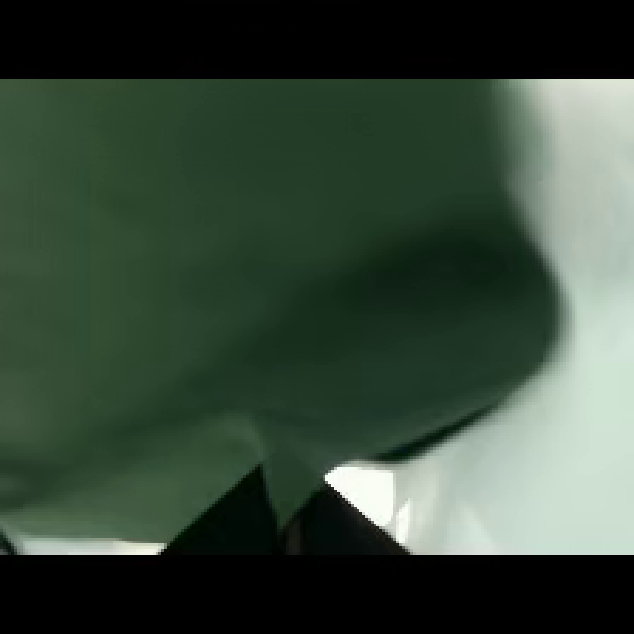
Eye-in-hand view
distance camera to the spot at pixel (587, 258) (meters):
0.170
nearer of the spot at pixel (519, 445) and the spot at pixel (587, 239):
spot at pixel (587, 239)
the spot at pixel (618, 307) z-depth (meters):
0.170
the spot at pixel (233, 508) distance from viewpoint (meters):
0.151
the spot at pixel (454, 516) z distance from camera (meters):
0.236
the spot at pixel (584, 312) depth (meters):
0.177
direct distance the spot at pixel (233, 508)–the spot at pixel (618, 307) (meters):
0.112
